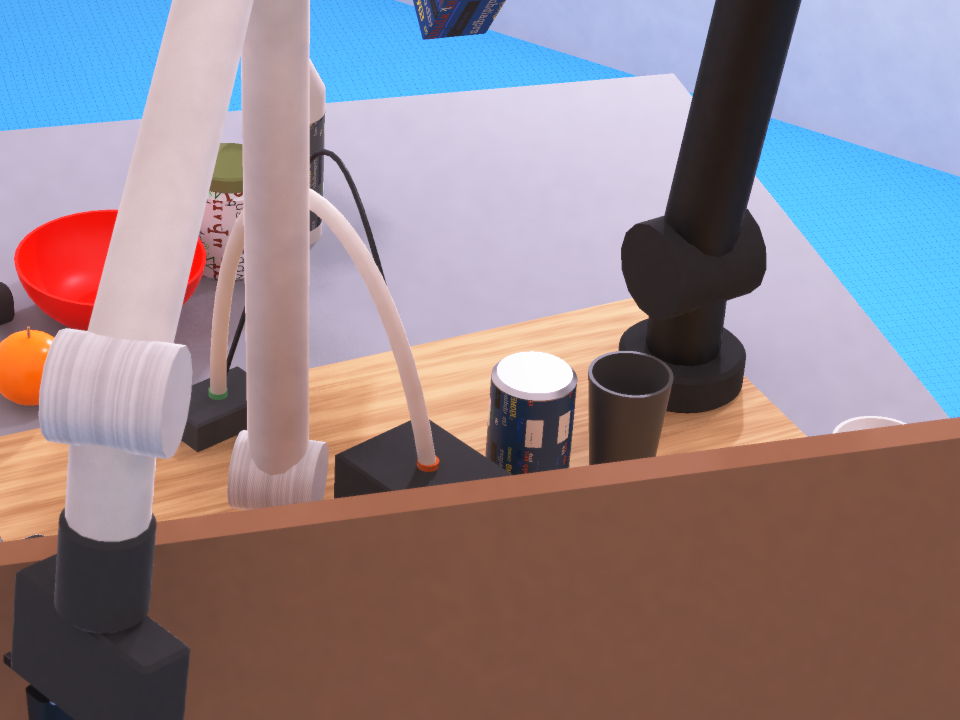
As the crow flies, the can at (531, 413) to the cup at (626, 405) is 0.08 meters.
The distance from pixel (926, 512) to pixel (245, 618) is 0.41 meters.
Seen from the camera, of pixel (352, 92) and the cup at (626, 405) the further one is pixel (352, 92).
Looking through the camera, the can at (531, 413) is about 1.88 meters away.
The depth of pixel (298, 390) is 1.62 meters.
From where the picture was taken, pixel (245, 618) is about 1.35 meters away.
The estimated depth of pixel (752, 279) from the camera is 2.05 meters.
The camera sees pixel (926, 512) at a depth of 1.46 meters.
